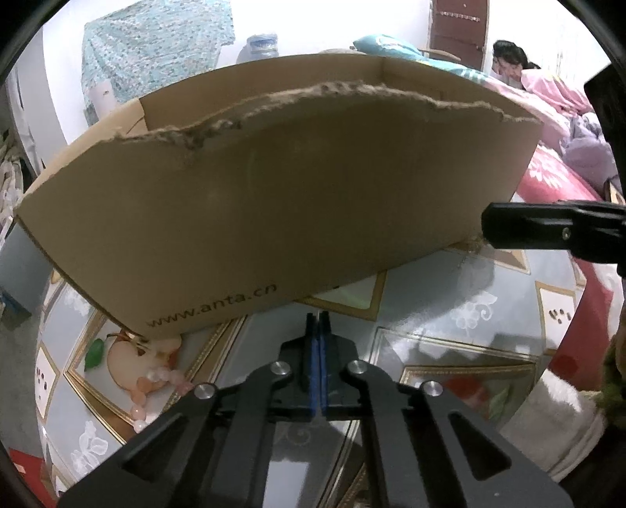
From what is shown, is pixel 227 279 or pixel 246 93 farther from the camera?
pixel 246 93

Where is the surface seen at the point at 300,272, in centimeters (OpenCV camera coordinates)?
(-0.6, 0.4, 11.9)

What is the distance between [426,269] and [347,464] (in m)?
0.131

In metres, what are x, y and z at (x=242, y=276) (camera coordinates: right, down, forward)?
(-0.032, 0.006, 0.105)

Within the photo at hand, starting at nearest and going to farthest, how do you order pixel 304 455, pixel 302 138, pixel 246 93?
1. pixel 302 138
2. pixel 304 455
3. pixel 246 93

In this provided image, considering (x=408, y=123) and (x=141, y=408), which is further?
(x=141, y=408)

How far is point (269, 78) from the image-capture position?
0.204 meters

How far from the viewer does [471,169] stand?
0.100m

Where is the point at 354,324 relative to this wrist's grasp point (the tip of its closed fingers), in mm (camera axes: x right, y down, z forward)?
(24, 0, 3)

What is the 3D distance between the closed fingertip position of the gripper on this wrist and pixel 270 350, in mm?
27

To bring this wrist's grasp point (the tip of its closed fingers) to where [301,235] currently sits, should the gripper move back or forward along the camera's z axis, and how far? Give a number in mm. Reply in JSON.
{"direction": "back", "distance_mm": 32}

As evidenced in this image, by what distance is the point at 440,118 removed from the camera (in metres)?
0.070

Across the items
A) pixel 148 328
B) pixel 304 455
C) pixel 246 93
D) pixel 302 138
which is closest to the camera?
pixel 302 138

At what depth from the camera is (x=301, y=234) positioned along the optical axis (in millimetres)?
98

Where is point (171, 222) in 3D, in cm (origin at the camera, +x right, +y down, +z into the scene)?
(-4.7, -1.4, 6.9)

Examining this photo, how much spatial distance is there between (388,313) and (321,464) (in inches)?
3.69

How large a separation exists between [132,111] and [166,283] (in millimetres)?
195

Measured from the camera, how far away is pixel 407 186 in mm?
96

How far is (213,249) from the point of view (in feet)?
0.281

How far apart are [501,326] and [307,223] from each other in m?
0.147

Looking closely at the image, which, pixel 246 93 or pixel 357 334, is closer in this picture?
pixel 357 334

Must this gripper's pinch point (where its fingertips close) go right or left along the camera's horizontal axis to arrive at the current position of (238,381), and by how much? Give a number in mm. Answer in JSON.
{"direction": "left", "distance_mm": 40}

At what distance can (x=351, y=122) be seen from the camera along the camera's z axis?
0.209ft

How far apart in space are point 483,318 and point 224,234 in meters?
0.160

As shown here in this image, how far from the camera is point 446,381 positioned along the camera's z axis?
0.354 ft

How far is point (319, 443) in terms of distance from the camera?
0.094m
